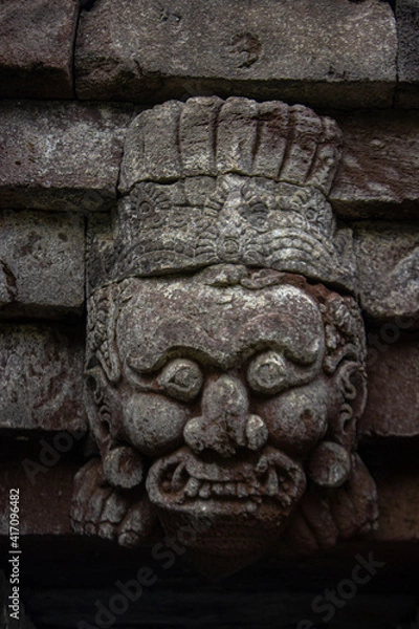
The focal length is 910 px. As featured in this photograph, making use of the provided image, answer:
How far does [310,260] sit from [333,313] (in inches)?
5.5

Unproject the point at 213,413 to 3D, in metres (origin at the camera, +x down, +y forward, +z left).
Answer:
(0.22, 1.98, -0.01)

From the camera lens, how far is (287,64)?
243 cm

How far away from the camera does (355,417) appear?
7.20 feet

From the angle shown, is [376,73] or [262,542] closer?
[262,542]

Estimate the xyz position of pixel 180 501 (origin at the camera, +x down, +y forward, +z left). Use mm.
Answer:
(410, 1991, 63)

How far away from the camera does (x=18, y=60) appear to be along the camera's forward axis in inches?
95.2

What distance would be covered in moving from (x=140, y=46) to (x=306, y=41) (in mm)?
448

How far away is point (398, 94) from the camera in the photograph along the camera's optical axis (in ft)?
8.06

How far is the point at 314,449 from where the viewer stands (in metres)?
2.10

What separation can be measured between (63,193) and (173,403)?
2.26 feet

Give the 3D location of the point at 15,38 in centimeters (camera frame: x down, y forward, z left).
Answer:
(-74, 244, 52)

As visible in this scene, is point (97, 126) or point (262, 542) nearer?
point (262, 542)

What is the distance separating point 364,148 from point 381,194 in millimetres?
156

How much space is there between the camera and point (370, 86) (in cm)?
244

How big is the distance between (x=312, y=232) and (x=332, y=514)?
682 mm

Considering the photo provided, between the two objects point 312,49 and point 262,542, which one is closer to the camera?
point 262,542

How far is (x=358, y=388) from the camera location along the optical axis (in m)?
2.22

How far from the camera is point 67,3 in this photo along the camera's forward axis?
251cm

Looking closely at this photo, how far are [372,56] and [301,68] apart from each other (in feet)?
0.65

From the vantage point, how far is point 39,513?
240 cm
